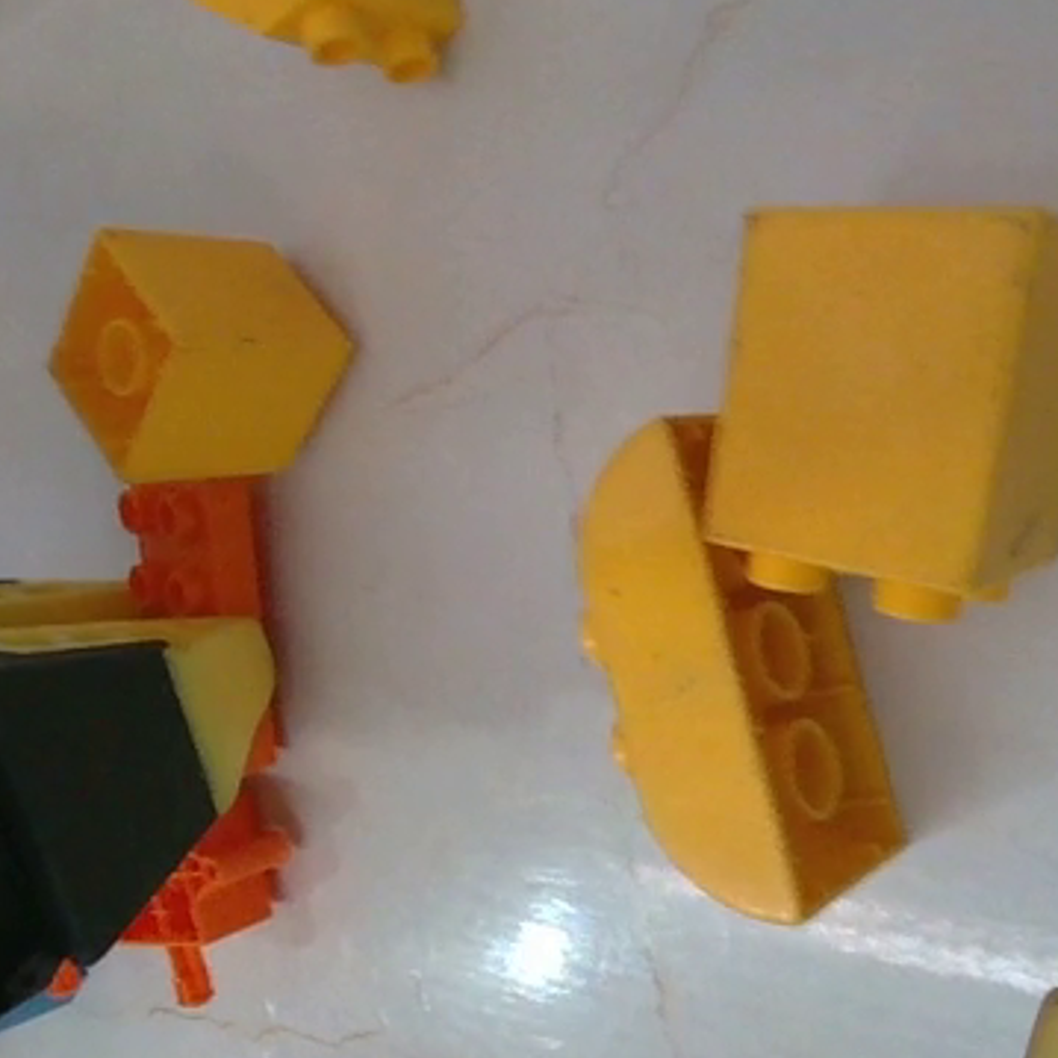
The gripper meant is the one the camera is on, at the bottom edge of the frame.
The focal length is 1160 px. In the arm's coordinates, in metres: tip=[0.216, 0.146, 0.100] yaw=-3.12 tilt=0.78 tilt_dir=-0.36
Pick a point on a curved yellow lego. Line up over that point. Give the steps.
Curved yellow lego: pixel (797, 670)
Spot straight below the gripper: (815, 827)
Gap right in the picture: about -0.009 m
Gap up in the picture: about 0.016 m
Picture right, in the arm's axes = (cos(yaw), sin(yaw)) = (cos(-3.12), sin(-3.12)) = (-1.000, -0.022)
Picture up, in the arm's axes = (-sin(yaw), cos(yaw)) = (0.022, -1.000)
Move = gap right * picture right + gap up * picture up = -0.009 * (-1.000, -0.022) + 0.016 * (0.022, -1.000) = (0.009, -0.016) m
Target = tip + move = (0.216, 0.146) + (0.009, -0.016) = (0.225, 0.130) m
Length of the move = sqrt(0.009^2 + (-0.016)^2) = 0.018 m
Lined up to begin with (within 0.02 m)? 0.018 < 0.02, so yes
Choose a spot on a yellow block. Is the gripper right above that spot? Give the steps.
Yellow block: pixel (915, 390)
Spot straight below the gripper: (815, 827)
Gap right in the picture: about 0.010 m
Gap up in the picture: about 0.052 m
Picture right, in the arm's axes = (cos(yaw), sin(yaw)) = (cos(-3.12), sin(-3.12)) = (-1.000, -0.022)
Picture up, in the arm's axes = (-sin(yaw), cos(yaw)) = (0.022, -1.000)
Move = gap right * picture right + gap up * picture up = 0.010 * (-1.000, -0.022) + 0.052 * (0.022, -1.000) = (-0.009, -0.052) m
Target = tip + move = (0.216, 0.146) + (-0.009, -0.052) = (0.207, 0.094) m
Length of the move = sqrt((-0.009)^2 + (-0.052)^2) = 0.053 m
Lined up (within 0.02 m)? 0.053 >= 0.02, so no
